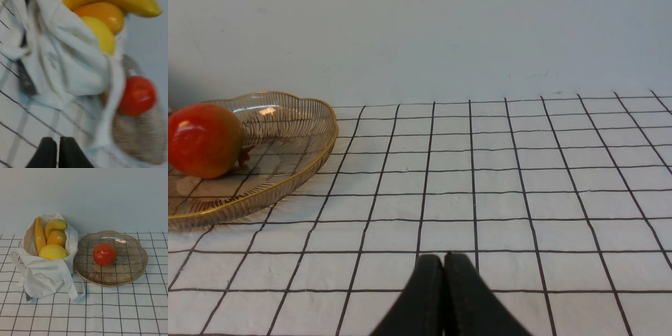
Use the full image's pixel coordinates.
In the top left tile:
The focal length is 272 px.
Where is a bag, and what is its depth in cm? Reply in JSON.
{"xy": [64, 58], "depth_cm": 37.5}
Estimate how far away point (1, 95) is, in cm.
31.6
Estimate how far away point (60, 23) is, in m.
0.356
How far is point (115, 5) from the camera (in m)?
0.438
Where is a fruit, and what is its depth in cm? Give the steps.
Position in the image: (103, 34)
Endpoints: (91, 17), (113, 51)
Span in pixels = √((113 − 91)² + (51 − 17)²) = 40 px
Actual span ≈ 6.3 cm
Distance = focal length × actual span ÷ span in pixels = 272 × 6.3 ÷ 40 = 42.8 cm
